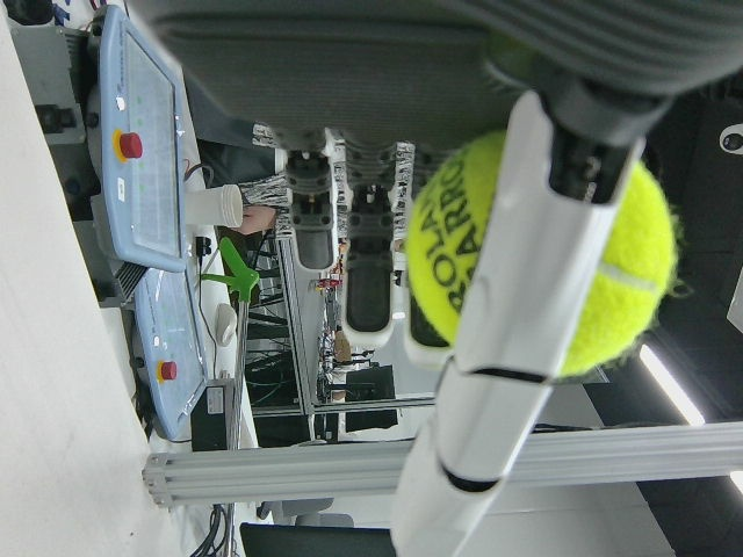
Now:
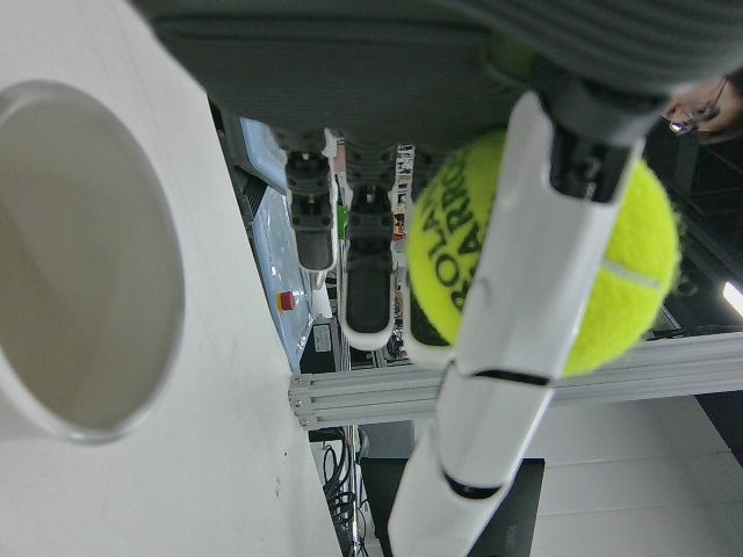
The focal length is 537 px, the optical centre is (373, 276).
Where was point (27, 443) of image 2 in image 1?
out of view
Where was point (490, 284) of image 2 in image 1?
moved
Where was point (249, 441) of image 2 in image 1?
[77, 529]
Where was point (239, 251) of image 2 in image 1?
[92, 341]
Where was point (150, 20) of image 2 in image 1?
on the gripper
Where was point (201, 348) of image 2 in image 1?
[22, 447]
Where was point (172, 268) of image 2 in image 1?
out of view
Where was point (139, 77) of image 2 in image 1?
out of view
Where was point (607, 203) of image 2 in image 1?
on the gripper
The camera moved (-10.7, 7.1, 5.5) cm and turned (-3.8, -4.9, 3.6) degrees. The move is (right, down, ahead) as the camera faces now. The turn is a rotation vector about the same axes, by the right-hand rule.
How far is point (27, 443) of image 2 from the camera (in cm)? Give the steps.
Match in image 1: out of view, so can't triangulate
Depth ~ 22.6 cm
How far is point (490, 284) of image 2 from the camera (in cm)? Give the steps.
Match in image 1: it moved, so can't triangulate
Depth ~ 7.9 cm
